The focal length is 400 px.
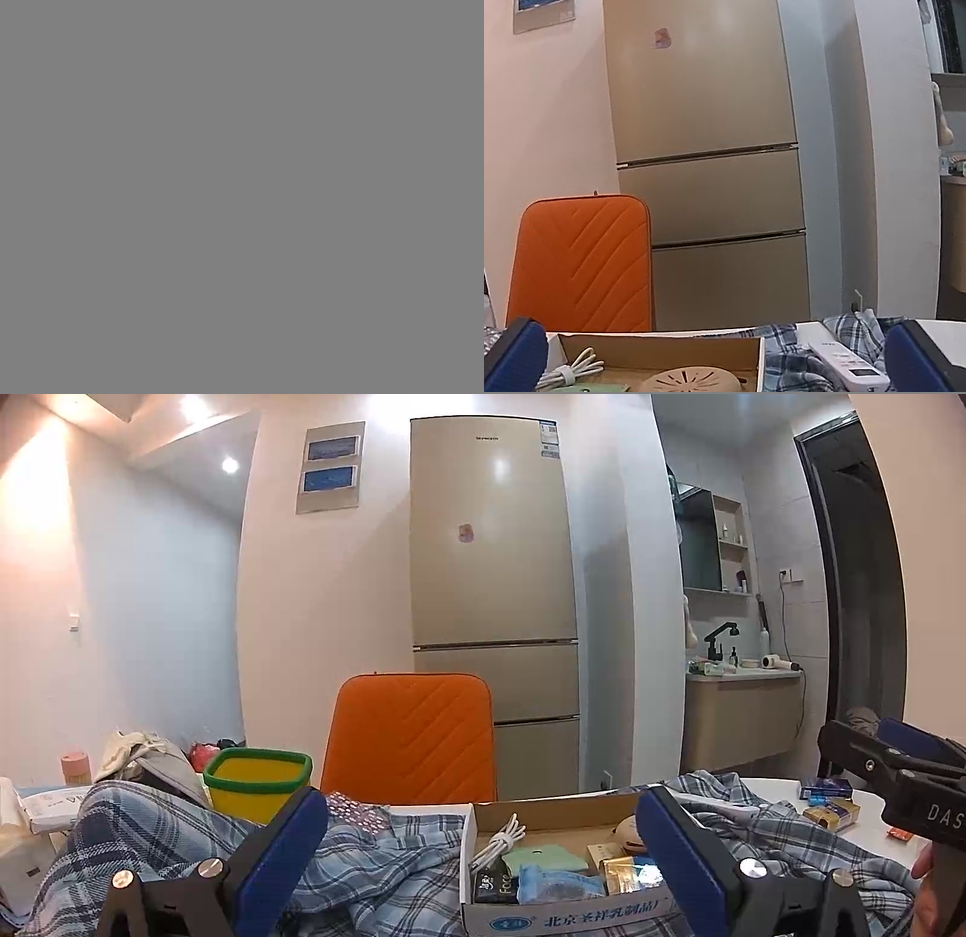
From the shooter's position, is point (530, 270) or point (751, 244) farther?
point (751, 244)

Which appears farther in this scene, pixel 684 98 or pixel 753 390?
pixel 684 98

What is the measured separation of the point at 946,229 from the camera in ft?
4.351

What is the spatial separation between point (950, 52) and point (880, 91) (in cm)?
70.7

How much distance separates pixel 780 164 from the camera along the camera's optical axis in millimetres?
1133

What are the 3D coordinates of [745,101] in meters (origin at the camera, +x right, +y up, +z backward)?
(0.060, 0.266, -1.116)

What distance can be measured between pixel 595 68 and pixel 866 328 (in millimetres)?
1561

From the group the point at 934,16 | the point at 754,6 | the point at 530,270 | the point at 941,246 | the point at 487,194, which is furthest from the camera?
the point at 487,194

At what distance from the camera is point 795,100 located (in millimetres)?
1637

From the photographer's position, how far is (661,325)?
118.4cm

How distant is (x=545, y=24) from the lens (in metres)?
1.598

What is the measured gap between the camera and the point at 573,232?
749 millimetres

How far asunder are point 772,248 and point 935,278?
0.611 meters

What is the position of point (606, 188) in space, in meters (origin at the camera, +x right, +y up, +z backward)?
(-0.508, 0.032, -1.678)

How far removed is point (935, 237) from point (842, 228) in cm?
46.9

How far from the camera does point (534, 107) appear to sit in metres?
1.640

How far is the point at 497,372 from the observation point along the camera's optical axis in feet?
0.240

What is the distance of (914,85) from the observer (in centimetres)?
117.3

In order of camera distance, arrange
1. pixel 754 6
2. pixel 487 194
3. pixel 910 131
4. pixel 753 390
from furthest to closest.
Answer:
pixel 487 194 > pixel 910 131 > pixel 754 6 > pixel 753 390

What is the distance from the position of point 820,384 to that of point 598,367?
238 millimetres

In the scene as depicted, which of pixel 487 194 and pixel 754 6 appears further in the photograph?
pixel 487 194

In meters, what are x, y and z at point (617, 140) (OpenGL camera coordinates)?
(-0.310, 0.162, -1.132)

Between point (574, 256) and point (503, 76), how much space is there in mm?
1345
